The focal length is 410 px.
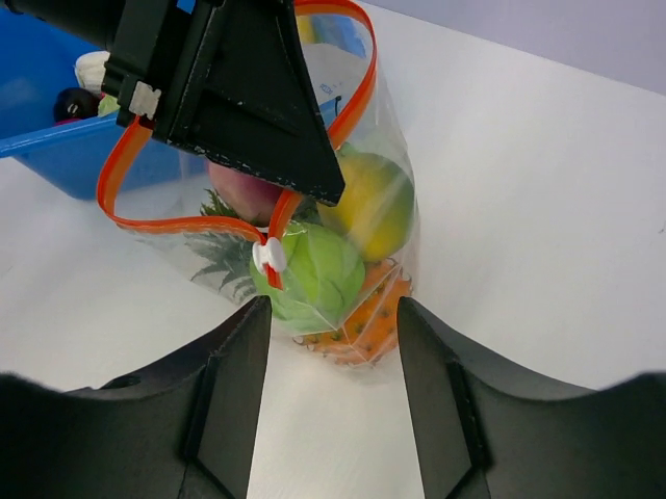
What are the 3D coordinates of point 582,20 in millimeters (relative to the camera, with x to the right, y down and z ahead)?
(314, -300, 515)

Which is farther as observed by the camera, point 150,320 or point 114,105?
point 150,320

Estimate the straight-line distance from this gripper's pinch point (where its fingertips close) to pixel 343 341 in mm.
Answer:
147

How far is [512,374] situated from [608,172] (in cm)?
50.5

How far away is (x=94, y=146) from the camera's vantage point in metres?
0.395

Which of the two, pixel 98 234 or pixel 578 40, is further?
pixel 578 40

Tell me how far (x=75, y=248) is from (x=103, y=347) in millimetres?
129

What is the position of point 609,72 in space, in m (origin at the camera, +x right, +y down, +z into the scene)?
(0.368, -0.246, 0.545)

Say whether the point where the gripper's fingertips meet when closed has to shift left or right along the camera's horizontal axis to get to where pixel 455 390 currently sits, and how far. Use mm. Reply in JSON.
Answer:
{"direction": "right", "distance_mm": 25}

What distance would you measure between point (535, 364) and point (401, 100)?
0.367 metres

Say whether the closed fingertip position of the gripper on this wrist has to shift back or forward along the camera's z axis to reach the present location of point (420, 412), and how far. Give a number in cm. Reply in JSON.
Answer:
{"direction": "back", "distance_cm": 3.8}

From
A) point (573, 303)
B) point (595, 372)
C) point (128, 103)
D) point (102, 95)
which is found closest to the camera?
point (128, 103)

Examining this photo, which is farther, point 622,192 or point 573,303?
point 622,192

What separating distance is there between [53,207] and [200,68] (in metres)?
0.455

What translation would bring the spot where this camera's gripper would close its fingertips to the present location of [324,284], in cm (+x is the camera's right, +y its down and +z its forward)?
(-0.5, -0.3, 6.6)

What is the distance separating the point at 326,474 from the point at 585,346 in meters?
0.267

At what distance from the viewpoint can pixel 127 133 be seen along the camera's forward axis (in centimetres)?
22.2

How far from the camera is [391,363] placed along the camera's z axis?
15.02 inches

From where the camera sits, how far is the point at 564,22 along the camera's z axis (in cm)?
52.8

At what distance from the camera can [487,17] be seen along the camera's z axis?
575mm

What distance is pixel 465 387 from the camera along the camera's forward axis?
0.074 m

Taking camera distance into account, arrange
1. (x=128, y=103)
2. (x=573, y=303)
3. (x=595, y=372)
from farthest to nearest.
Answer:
(x=573, y=303)
(x=595, y=372)
(x=128, y=103)

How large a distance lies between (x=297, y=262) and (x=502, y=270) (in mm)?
288

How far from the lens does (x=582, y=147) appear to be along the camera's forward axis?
0.496 metres

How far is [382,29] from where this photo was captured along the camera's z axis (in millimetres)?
620

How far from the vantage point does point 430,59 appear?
58.3cm

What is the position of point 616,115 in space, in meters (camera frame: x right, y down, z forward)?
(0.359, -0.178, 0.518)
